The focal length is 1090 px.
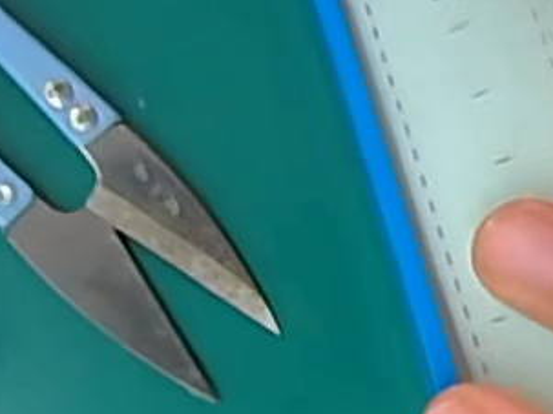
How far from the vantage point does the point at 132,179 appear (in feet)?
0.487

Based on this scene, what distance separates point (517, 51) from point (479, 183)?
0.020 m

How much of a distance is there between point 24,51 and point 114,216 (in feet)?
0.087

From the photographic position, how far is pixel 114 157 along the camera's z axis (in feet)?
0.489

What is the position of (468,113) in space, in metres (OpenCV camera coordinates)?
(0.026, -0.013, 0.150)

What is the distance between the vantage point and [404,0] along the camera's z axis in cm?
15.4

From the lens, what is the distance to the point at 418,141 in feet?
0.488

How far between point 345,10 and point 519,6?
2.4 centimetres

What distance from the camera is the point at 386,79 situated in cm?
15.1

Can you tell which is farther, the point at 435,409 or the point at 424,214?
the point at 424,214

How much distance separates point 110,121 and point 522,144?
0.056 m

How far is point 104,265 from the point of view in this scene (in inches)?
5.77

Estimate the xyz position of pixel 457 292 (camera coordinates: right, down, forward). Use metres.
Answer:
(0.024, 0.011, 0.144)

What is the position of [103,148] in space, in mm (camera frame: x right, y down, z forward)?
(-24, -8, 149)

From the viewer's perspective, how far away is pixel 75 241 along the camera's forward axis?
0.483 ft

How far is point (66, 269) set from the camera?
0.479 feet

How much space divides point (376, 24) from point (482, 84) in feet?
0.055

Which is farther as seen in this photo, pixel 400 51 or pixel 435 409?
pixel 400 51

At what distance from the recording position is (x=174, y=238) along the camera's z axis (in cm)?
14.8
